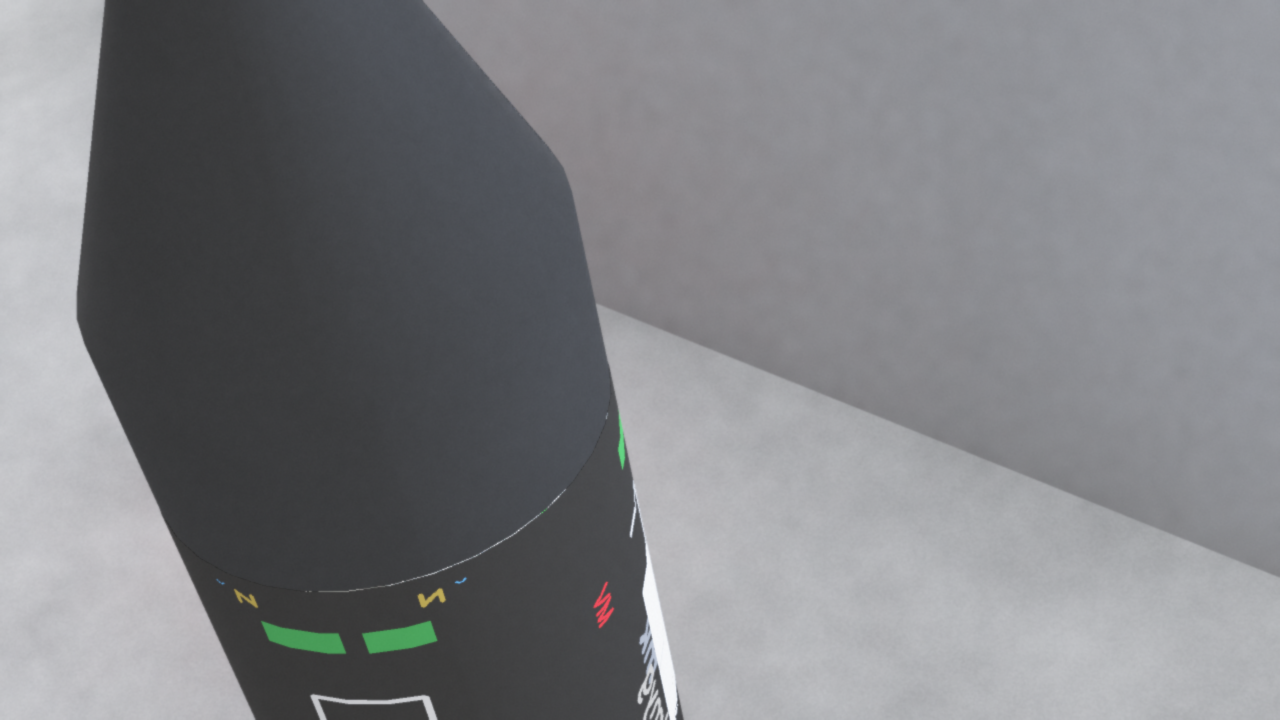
<question>Camera-to-point at <314, 375> range, in meters? Just the number.</question>
<answer>0.253</answer>
<question>ok so the point at <659, 154> and the point at <381, 202>, which one is further away from the camera in this shot</question>
<answer>point at <659, 154></answer>
<question>Estimate depth: the point at <1121, 499>. Give it in meters. Just the number.</question>
<answer>0.462</answer>
<question>What's the camera depth reading for the point at <327, 98>, in meters? Just the number.</question>
<answer>0.244</answer>
<question>camera to the point at <169, 699> distance pls
Give it in meters. Just the number.</question>
<answer>0.466</answer>
